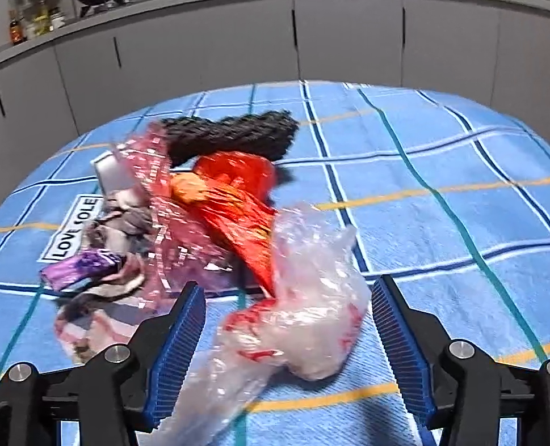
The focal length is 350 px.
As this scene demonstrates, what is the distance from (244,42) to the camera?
1274 millimetres

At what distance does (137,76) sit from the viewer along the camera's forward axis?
1.430 meters

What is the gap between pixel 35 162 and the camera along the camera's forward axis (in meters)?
1.390

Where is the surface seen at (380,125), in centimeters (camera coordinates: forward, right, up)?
(36.1, 11.6, 10.6)

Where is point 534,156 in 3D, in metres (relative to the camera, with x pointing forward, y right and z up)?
(0.273, 0.258, 0.061)

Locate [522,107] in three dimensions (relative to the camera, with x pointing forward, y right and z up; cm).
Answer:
(121.4, 110.8, 49.4)

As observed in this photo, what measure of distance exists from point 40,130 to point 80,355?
1682 mm

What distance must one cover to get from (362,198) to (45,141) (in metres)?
1.727

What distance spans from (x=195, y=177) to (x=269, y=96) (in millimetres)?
307

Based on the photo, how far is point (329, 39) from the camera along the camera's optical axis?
47.84 inches

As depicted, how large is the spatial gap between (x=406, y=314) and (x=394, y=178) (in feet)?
0.706

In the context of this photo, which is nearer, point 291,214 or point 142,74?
point 291,214

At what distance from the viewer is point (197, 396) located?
0.133 meters

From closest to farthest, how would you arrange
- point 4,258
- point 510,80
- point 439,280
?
point 439,280, point 4,258, point 510,80

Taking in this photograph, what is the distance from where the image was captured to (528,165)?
0.264 metres

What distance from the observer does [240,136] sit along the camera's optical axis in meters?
0.253

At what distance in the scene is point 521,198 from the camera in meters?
0.234

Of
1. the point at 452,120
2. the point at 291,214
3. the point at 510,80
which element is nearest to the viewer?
the point at 291,214

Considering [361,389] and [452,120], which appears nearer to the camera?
[361,389]

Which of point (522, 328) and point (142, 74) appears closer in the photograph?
point (522, 328)

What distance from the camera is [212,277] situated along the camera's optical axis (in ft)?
0.668

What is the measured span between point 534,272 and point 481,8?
53.19 inches

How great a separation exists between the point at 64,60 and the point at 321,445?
1919 millimetres
